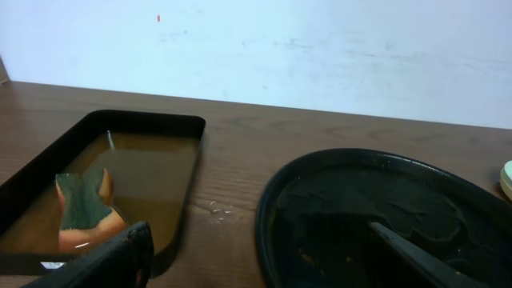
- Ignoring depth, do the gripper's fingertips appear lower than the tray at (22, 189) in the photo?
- yes
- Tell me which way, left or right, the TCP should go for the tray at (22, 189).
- left
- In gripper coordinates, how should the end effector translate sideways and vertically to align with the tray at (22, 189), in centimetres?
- left by 26.0cm; down by 9.7cm
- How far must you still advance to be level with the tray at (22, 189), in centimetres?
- 16.1cm
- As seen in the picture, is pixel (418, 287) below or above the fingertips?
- below
